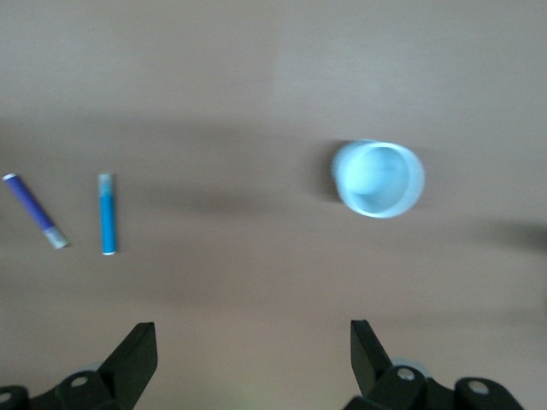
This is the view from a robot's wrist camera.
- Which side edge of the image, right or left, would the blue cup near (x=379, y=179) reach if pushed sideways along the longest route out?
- Left
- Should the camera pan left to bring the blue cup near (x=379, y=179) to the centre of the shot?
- No
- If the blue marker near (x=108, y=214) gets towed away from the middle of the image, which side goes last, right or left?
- Right
